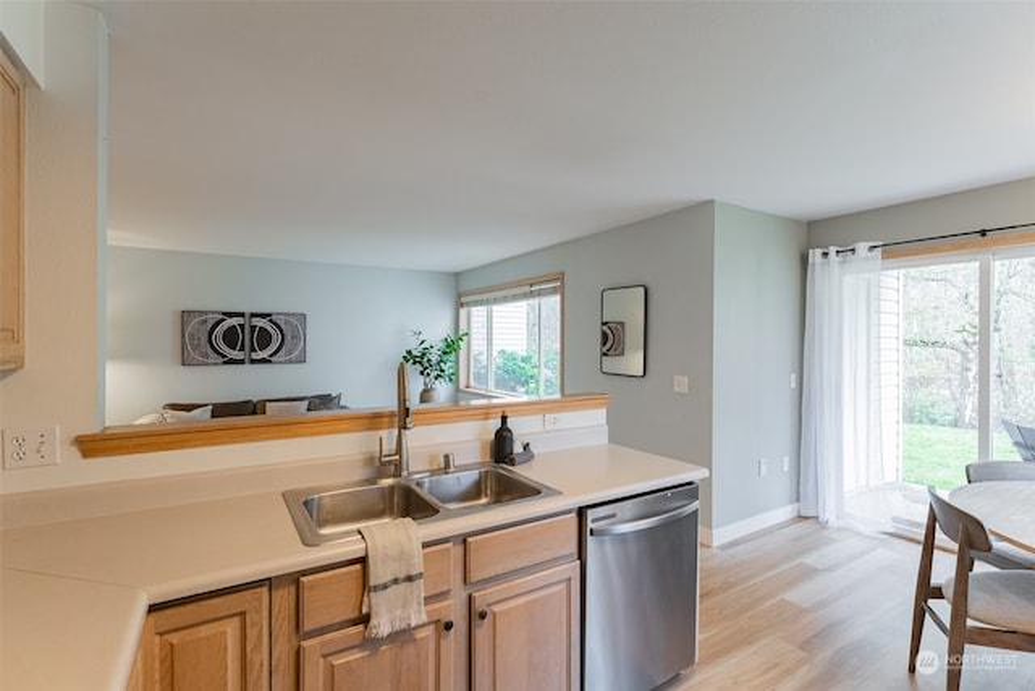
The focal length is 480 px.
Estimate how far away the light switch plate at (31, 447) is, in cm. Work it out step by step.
Opposite edges: (2, 447), (60, 447)
True size: about 16.4 cm
Apparent size = 60 - 2 = 58 px
Distance from the camera = focal length * true size / apparent size = 480 * 16.4 / 58 = 135.7 cm
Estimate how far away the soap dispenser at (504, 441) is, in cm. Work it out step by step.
Opposite edges: (505, 413), (501, 463)
True size: about 21.6 cm
Apparent size = sqrt((505 - 501)^2 + (463 - 413)^2) = 50 px
Distance from the camera = focal length * true size / apparent size = 480 * 21.6 / 50 = 207.4 cm
